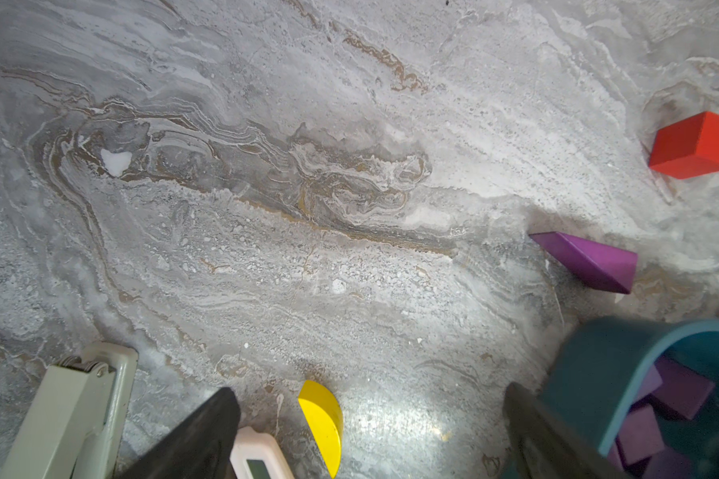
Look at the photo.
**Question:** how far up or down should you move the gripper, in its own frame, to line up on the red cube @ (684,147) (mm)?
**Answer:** Up 61 mm

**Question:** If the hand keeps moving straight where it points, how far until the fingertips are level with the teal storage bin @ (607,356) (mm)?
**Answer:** 49 mm

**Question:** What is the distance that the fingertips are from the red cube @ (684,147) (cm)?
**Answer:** 26.0 cm

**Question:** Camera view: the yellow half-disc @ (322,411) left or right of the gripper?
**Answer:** Left

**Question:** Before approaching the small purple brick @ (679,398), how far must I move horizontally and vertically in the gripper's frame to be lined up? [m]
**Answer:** Right 0.203 m; down 0.076 m

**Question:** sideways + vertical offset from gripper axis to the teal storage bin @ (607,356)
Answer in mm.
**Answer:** Right 138 mm; down 37 mm

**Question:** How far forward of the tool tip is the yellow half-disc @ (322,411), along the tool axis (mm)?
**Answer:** 44 mm

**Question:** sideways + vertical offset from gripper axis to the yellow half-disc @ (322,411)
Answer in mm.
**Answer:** Left 30 mm; down 75 mm

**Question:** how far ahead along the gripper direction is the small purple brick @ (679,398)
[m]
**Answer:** 0.052 m

